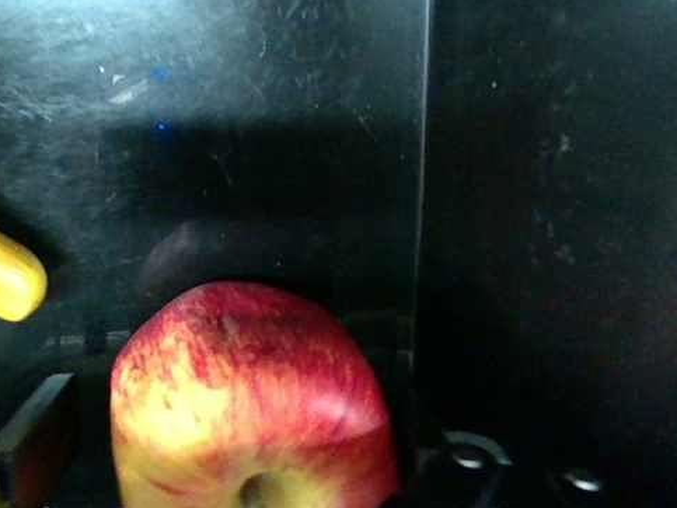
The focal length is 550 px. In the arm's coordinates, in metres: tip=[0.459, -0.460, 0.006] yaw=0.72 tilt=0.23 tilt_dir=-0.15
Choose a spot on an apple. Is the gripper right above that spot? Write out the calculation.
Apple: pixel (248, 406)
Going straight down, the gripper lands at: (232, 387)
Error right in the picture ≈ 0.001 m
Error up in the picture ≈ 0.026 m, after correcting for the viewing angle (in raw pixels, the point is below the landing spot)
Picture right, in the arm's axes = (cos(yaw), sin(yaw)) = (cos(0.72), sin(0.72)) = (0.752, 0.659)
Picture up, in the arm's axes = (-sin(yaw), cos(yaw)) = (-0.659, 0.752)
Move = error right × picture right + error up × picture up = 0.001 × (0.752, 0.659) + 0.026 × (-0.659, 0.752) = (-0.016, 0.020) m
New position = tip + move = (0.459, -0.460) + (-0.016, 0.020) = (0.443, -0.440) m
Length of the move = √((-0.016)² + 0.020²) = 0.026 m
Lined up (within 0.02 m)? 0.026 ≥ 0.02, so no
